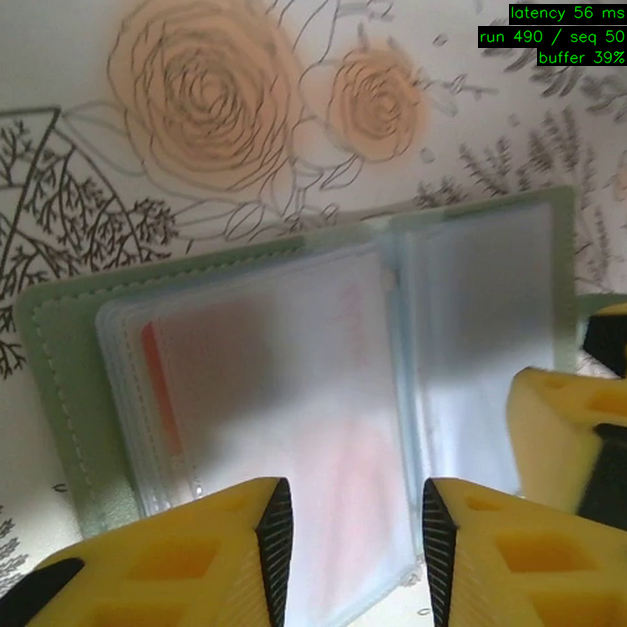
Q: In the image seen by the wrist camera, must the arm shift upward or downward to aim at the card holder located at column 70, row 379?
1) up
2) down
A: 1) up
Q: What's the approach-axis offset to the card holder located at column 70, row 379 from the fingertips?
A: 0.011 meters
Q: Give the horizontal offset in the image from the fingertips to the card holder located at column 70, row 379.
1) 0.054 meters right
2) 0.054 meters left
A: 2) 0.054 meters left
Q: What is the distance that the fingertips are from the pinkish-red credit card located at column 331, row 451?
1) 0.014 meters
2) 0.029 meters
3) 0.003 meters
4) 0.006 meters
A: 2) 0.029 meters
